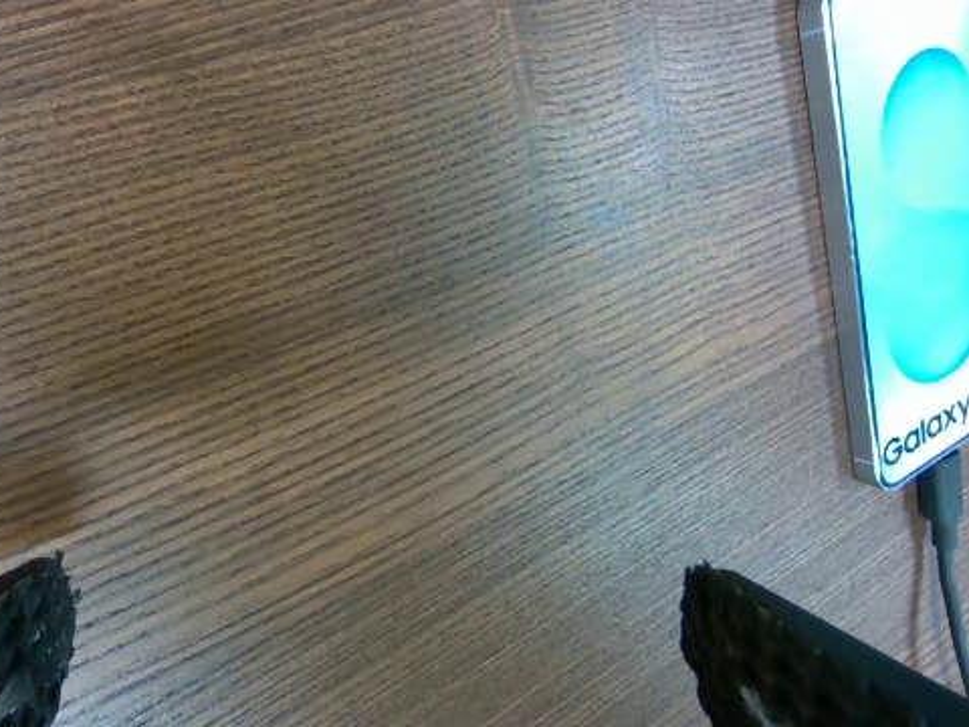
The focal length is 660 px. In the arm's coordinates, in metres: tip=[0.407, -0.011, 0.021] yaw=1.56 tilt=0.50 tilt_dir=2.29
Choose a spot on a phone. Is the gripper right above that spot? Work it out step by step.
Phone: pixel (903, 57)
Where the gripper would land: (317, 515)
Gap right in the image ≈ 0.156 m
Gap up in the image ≈ 0.105 m
Image right, in the arm's axes = (cos(yaw), sin(yaw)) = (cos(1.56), sin(1.56)) = (0.011, 1.000)
Image up, in the arm's axes = (-sin(yaw), cos(yaw)) = (-1.000, 0.011)
Move = gap right × image right + gap up × image up = 0.156 × (0.011, 1.000) + 0.105 × (-1.000, 0.011) = (-0.103, 0.157) m
New position = tip + move = (0.407, -0.011) + (-0.103, 0.157) = (0.304, 0.146) m
Distance to move = √((-0.103)² + 0.157²) = 0.188 m
Lined up (within 0.02 m)? 0.188 ≥ 0.02, so no
